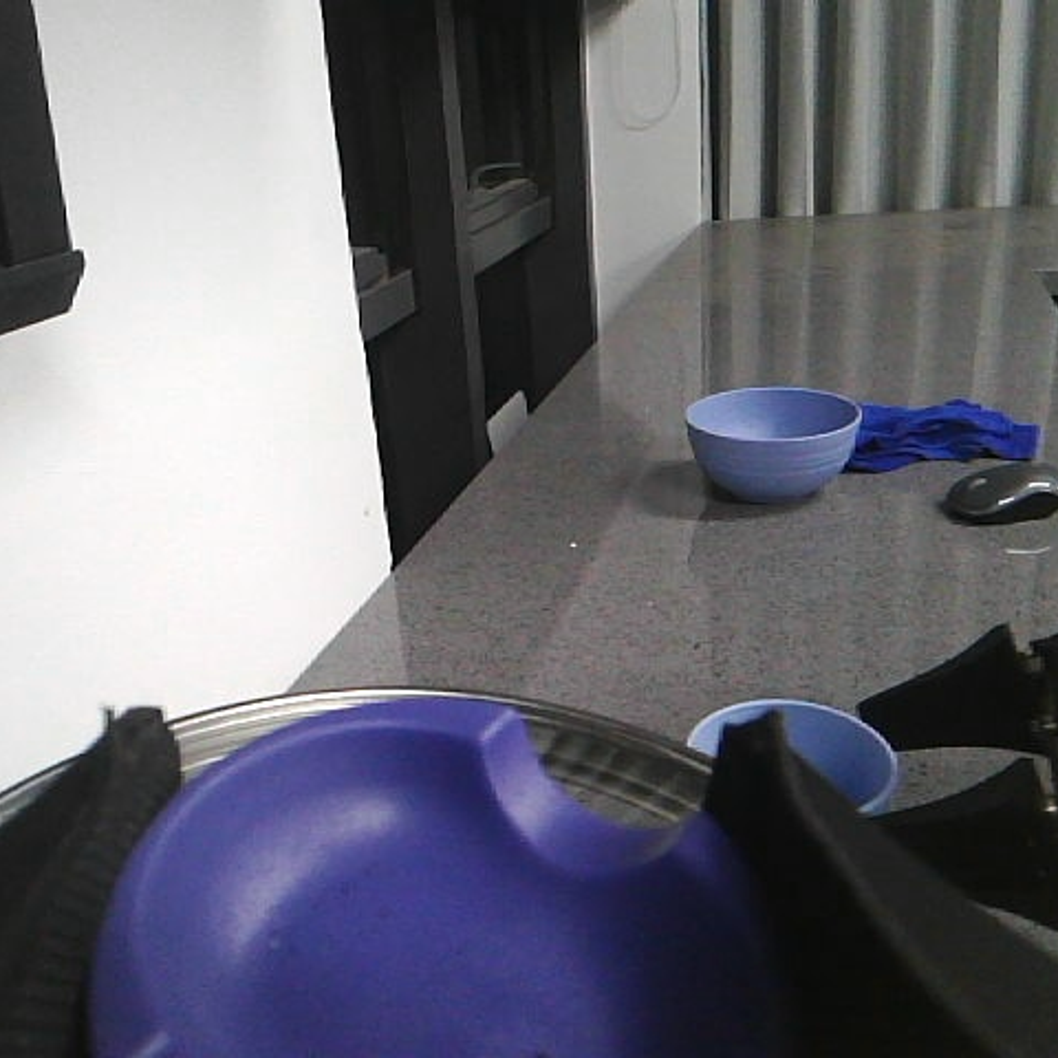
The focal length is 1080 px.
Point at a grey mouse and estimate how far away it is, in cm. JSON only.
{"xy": [1001, 494], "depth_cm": 84.9}
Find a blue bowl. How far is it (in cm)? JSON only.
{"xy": [746, 461], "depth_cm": 88.9}
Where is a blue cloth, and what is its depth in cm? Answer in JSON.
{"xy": [957, 428], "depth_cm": 98.6}
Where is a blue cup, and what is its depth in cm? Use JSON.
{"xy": [838, 743], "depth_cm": 46.2}
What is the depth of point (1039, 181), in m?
2.182
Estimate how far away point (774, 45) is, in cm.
228.1
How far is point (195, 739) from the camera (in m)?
0.173
